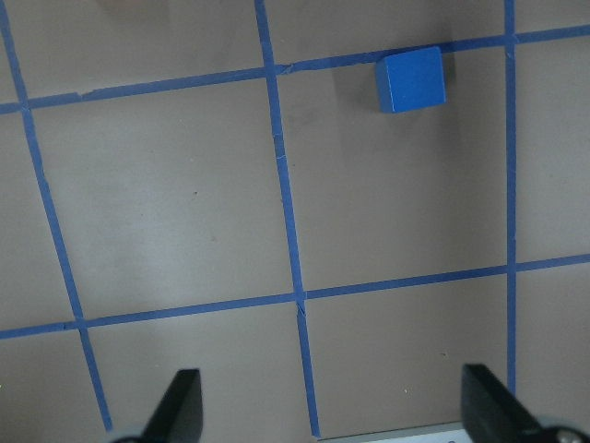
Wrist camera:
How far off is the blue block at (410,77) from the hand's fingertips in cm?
My estimate: 29.9 centimetres.
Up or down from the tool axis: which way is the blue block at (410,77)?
Move up.
